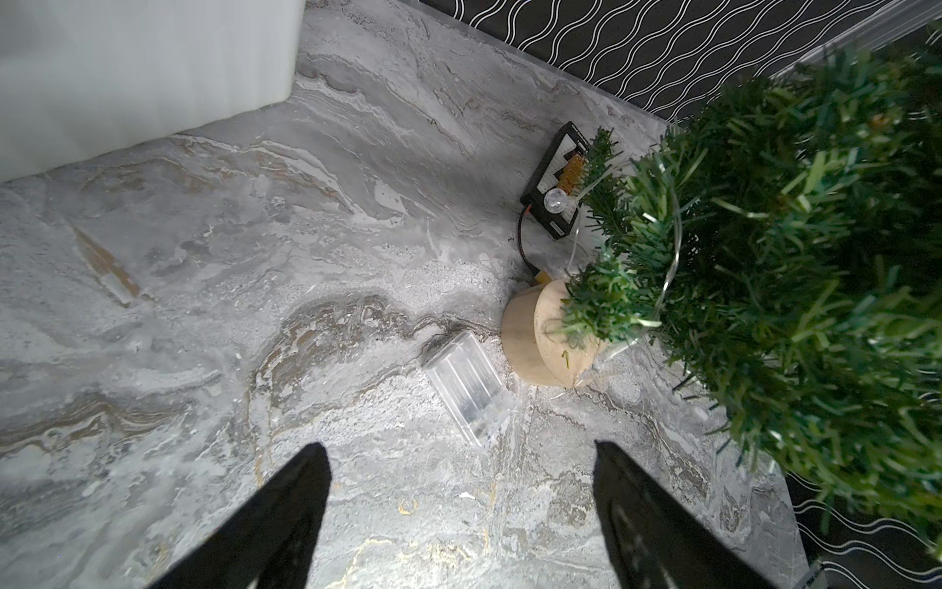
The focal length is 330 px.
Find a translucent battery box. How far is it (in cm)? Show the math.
Pixel: (459, 371)
Edge pixels: (445, 346), (498, 432)
Apparent span = √((498 − 445)² + (432 − 346)²) = 101 px
True span ≈ 8.2 cm
Distance from the camera = focal length × true span ÷ apparent span = 330 × 8.2 ÷ 101 = 26.8 cm
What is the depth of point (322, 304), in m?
0.250
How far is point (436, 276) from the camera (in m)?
0.304
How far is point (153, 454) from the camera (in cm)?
18.8
